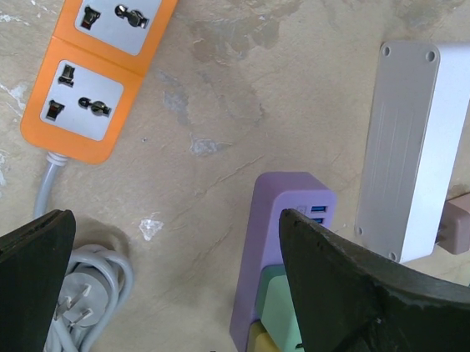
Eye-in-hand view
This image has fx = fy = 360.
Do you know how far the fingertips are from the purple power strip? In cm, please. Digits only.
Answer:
11.2
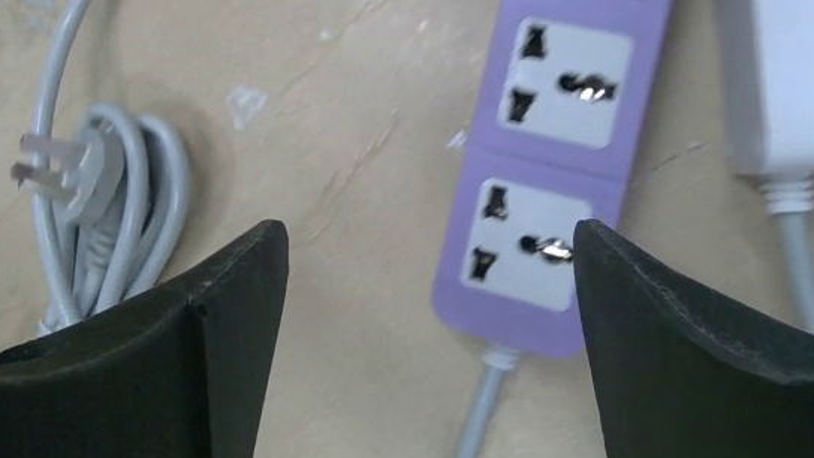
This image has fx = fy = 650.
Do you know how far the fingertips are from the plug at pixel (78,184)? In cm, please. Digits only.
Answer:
14.6
